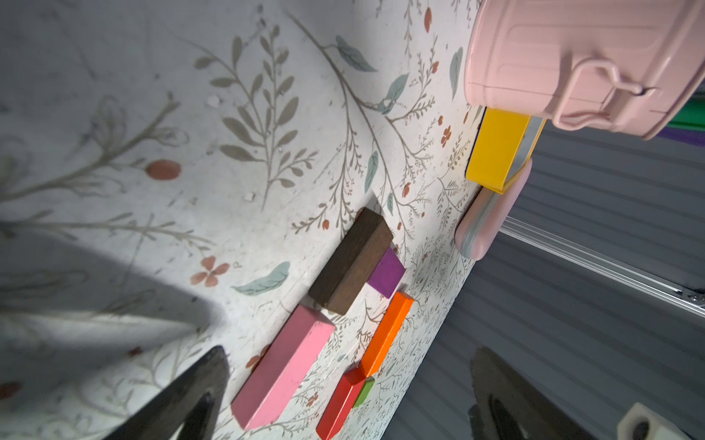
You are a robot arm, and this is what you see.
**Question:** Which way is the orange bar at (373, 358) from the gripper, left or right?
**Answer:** right

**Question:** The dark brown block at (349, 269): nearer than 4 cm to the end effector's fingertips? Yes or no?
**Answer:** No

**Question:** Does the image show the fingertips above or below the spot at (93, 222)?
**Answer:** Below

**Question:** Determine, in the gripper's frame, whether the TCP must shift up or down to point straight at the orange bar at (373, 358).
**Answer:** Down

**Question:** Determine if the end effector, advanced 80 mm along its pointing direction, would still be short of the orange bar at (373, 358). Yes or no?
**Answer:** Yes

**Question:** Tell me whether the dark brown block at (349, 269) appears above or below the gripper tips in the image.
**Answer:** Above

